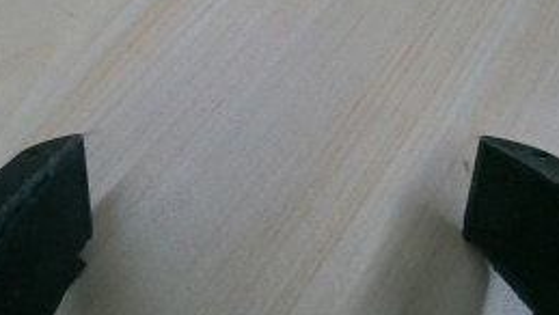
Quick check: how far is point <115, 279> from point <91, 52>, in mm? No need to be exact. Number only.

60

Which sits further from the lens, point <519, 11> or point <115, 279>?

point <519, 11>

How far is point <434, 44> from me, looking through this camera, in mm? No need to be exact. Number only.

129

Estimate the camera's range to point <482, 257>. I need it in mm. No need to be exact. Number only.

105

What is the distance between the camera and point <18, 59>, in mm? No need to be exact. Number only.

117

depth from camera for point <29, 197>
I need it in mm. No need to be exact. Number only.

66

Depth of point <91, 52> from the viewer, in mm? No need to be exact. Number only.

119

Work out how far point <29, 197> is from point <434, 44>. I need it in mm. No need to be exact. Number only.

107

